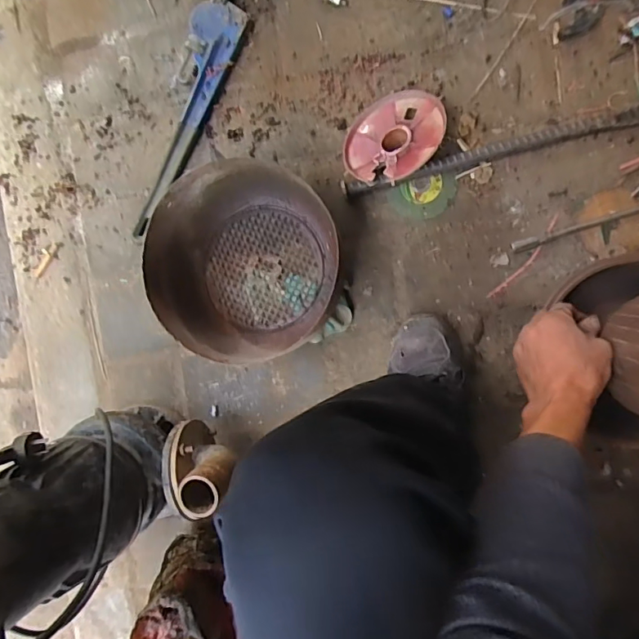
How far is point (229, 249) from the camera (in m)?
0.612
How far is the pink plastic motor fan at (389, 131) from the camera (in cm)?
65.6
